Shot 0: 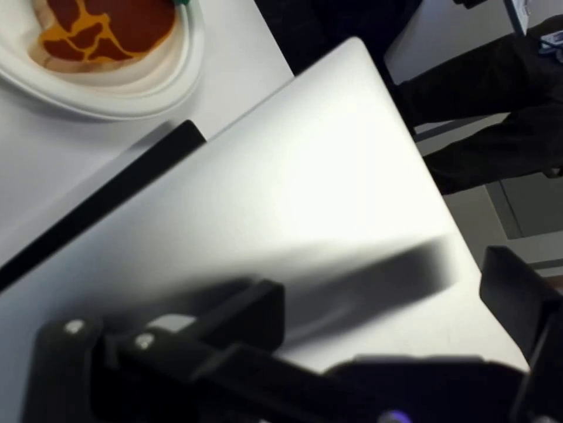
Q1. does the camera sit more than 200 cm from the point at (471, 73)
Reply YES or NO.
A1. NO

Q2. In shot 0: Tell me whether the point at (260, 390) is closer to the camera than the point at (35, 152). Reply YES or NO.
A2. YES

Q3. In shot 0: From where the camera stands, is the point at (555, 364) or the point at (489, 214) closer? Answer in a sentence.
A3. Between the point at (555, 364) and the point at (489, 214), the one that comes first in depth is the point at (555, 364).

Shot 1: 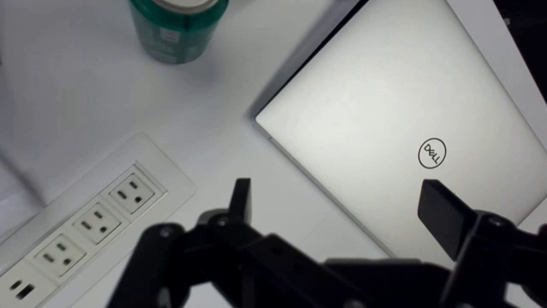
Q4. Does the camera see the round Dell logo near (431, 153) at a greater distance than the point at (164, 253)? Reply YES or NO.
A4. YES

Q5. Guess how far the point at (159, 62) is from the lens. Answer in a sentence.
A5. The range from the camera to the point at (159, 62) is 28.5 cm.

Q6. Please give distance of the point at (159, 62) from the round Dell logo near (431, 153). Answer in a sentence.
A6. The direct distance between the point at (159, 62) and the round Dell logo near (431, 153) works out to 31.9 cm.

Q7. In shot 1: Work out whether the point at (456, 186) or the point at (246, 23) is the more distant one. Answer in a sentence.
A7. Given the point at (456, 186) and the point at (246, 23), the farther one from the lens is the point at (456, 186).

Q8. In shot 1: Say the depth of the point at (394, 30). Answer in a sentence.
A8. In camera coordinates, the point at (394, 30) has a depth of 34.3 cm.

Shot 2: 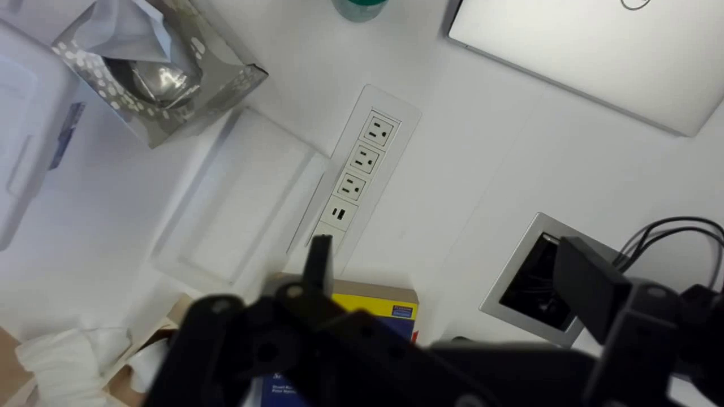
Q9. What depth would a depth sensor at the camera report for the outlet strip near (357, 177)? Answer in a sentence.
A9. The range from the camera to the outlet strip near (357, 177) is 51.6 cm.

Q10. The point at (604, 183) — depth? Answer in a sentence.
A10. The distance between the lens and the point at (604, 183) is 54.3 cm.

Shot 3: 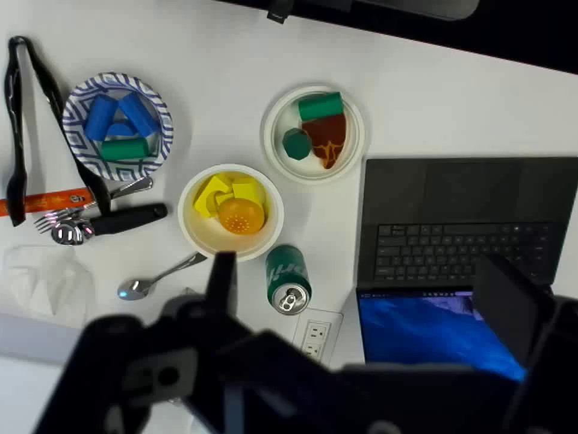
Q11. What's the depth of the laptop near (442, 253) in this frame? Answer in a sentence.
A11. Along the camera's viewing axis, the laptop near (442, 253) is 74.6 cm out.

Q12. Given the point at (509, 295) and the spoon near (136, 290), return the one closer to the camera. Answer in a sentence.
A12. Of the point at (509, 295) and the spoon near (136, 290), the lower depth value goes to the point at (509, 295).

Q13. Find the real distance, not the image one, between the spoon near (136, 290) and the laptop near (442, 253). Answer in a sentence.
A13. A string stretched from the spoon near (136, 290) to the laptop near (442, 253) would measure 51.1 cm.

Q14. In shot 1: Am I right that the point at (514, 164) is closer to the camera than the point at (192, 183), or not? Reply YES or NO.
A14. NO

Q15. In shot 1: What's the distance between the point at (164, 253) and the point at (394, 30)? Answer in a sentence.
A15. The distance from the point at (164, 253) to the point at (394, 30) is 33.9 cm.

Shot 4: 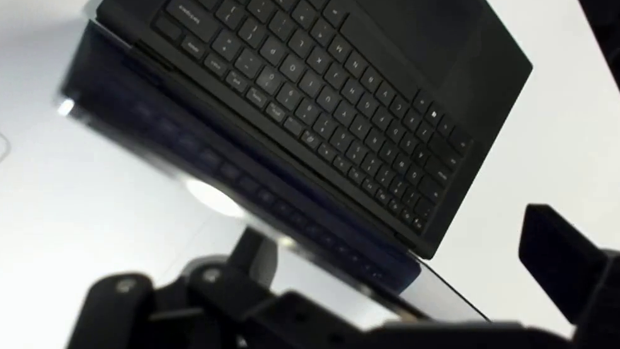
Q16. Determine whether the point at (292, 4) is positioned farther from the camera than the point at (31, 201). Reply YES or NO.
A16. YES

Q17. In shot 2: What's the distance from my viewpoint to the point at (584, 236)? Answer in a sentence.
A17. Along the camera's viewing axis, the point at (584, 236) is 56.2 cm out.

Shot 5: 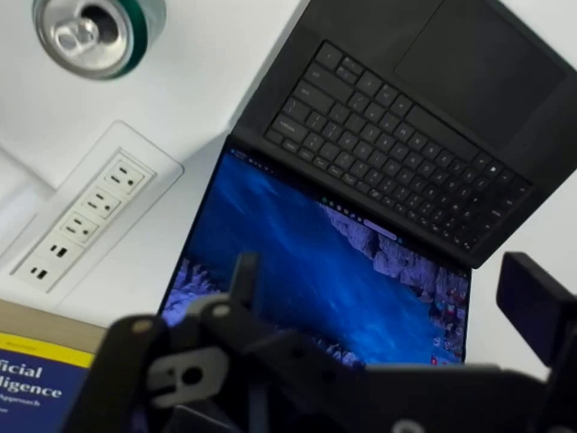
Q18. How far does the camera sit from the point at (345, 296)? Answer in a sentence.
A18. The depth of the point at (345, 296) is 44.5 cm.

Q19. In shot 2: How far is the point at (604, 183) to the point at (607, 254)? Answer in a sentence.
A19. distance from the point at (604, 183) to the point at (607, 254) is roughly 10.5 cm

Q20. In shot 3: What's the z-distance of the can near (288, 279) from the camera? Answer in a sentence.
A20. The range from the camera to the can near (288, 279) is 61.6 cm.

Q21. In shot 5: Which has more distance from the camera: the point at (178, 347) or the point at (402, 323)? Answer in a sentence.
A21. Comparing how far the point at (402, 323) and the point at (178, 347) are from the camera, the farther is the point at (402, 323).

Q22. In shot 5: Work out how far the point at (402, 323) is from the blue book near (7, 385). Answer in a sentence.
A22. The segment joining the point at (402, 323) and the blue book near (7, 385) has a length of 44.7 cm.

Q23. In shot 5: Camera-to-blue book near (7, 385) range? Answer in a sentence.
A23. The blue book near (7, 385) is at a depth of 50.3 cm.

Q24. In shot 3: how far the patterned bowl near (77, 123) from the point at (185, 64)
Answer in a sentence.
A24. Measured in 3D, the distance from the patterned bowl near (77, 123) to the point at (185, 64) is 16.8 cm.

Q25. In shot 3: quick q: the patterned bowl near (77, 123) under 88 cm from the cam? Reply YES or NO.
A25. YES

